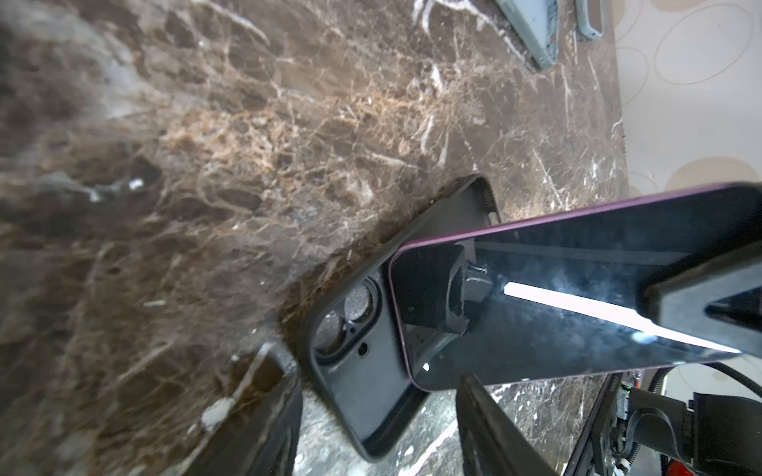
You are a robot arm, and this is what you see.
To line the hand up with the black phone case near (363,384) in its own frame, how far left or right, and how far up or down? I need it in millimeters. To line the gripper up with the black phone case near (363,384) in its own frame, it should move 5 mm left and 21 mm down.
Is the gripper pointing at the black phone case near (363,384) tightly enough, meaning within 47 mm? yes
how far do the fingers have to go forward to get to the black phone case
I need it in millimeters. For the fingertips to be even with the black phone case, the arm must advance 18 mm.
